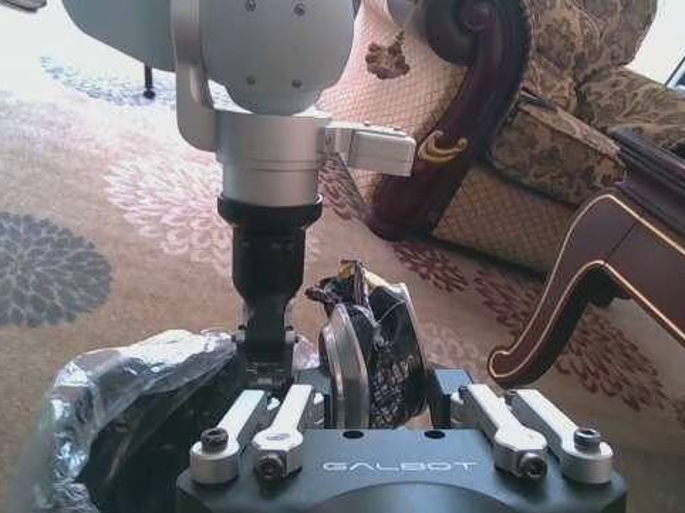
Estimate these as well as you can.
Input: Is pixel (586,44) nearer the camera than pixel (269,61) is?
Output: No.
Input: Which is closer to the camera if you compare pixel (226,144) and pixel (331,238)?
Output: Pixel (226,144) sits closer.
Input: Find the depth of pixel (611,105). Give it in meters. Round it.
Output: 1.8 m, roughly.
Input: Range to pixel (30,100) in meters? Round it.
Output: About 1.2 m from the camera.
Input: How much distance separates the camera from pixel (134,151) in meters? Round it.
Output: 1.2 m, roughly.
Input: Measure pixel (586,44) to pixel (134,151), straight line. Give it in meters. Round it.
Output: It comes to 1.5 m.
